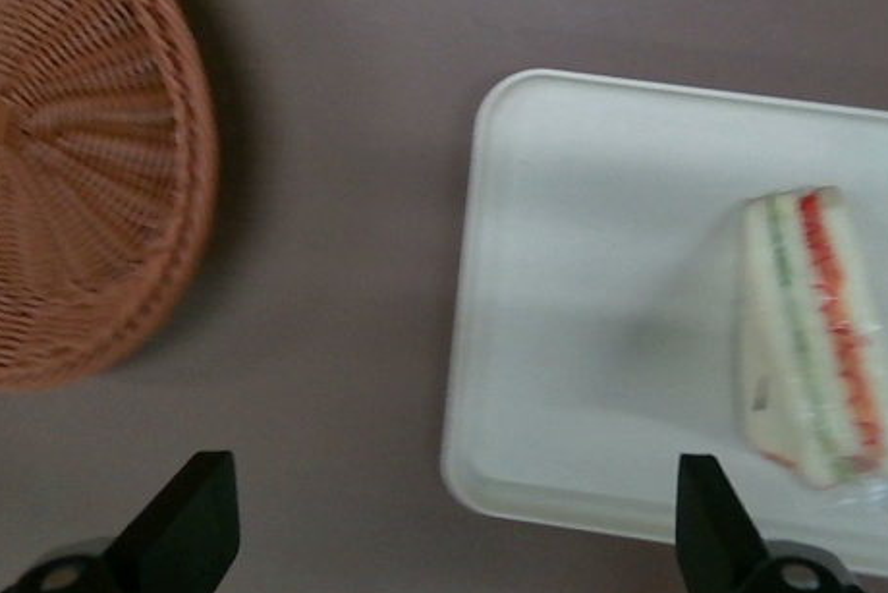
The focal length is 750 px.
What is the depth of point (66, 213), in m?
0.42
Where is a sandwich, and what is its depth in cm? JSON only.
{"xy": [821, 338], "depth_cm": 34.7}
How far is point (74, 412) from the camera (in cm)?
47.0
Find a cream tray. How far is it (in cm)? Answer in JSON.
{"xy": [591, 311], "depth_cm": 42.0}
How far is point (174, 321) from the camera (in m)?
0.45
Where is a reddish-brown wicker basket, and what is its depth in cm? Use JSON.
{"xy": [29, 215], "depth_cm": 42.3}
